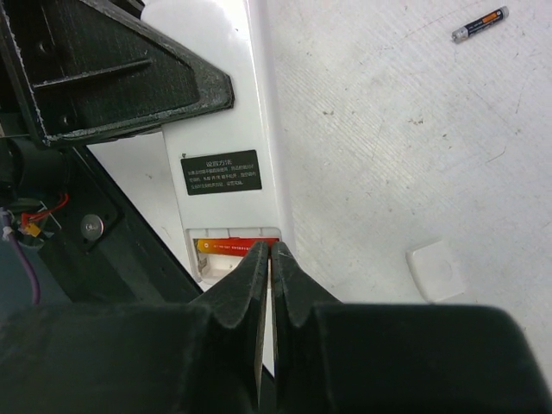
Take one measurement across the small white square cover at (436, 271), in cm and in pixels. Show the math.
Actual size: about 4.1 cm
Edges: (414, 280), (459, 262)
Apparent size = sqrt((459 - 414)^2 + (280 - 262)^2) = 48 px
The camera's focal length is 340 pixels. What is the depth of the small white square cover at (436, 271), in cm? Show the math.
Depth = focal length * actual size / apparent size = 340 * 4.1 / 48 = 29.0 cm
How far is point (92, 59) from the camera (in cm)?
13.0
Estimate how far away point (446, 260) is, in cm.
29.4
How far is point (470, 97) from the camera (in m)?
0.291
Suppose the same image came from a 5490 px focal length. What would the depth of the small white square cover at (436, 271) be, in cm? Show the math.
Depth = focal length * actual size / apparent size = 5490 * 4.1 / 48 = 468.9 cm
